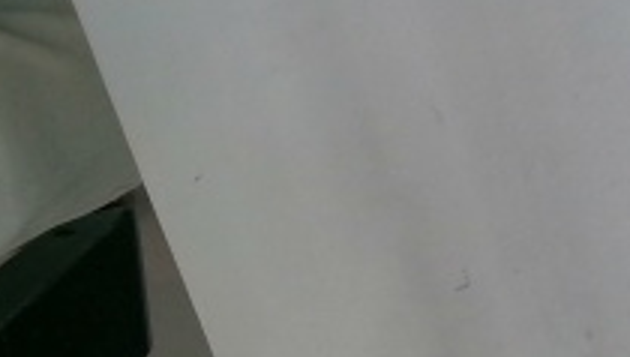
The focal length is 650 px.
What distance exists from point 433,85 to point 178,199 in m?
0.10

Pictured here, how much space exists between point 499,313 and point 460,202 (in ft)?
0.15

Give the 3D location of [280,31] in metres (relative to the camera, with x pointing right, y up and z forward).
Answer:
(-0.012, 0.055, 0.247)

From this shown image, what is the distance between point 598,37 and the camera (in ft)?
0.78

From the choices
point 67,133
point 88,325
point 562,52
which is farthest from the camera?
point 67,133

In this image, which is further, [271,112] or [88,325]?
[271,112]

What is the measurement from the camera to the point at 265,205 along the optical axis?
249 millimetres

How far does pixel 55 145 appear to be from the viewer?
389mm

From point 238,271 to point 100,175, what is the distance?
19.6cm

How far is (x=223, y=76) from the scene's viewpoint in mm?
249

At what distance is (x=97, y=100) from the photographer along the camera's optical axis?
0.39 m

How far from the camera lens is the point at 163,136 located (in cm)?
25.2

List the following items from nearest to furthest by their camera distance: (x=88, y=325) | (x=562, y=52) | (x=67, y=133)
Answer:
(x=88, y=325)
(x=562, y=52)
(x=67, y=133)

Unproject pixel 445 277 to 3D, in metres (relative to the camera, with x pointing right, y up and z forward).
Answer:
(0.050, -0.038, 0.245)

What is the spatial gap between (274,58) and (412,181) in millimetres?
69

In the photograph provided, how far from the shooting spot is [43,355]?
2.95 inches

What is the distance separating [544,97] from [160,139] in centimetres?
14.5

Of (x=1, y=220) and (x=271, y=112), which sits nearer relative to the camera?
(x=271, y=112)

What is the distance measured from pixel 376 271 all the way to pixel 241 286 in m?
0.05

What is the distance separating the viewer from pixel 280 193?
0.25 m

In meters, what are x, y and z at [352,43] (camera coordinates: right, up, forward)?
(0.015, 0.050, 0.245)

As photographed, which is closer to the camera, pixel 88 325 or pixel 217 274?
pixel 88 325

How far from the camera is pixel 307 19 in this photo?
24.6 centimetres
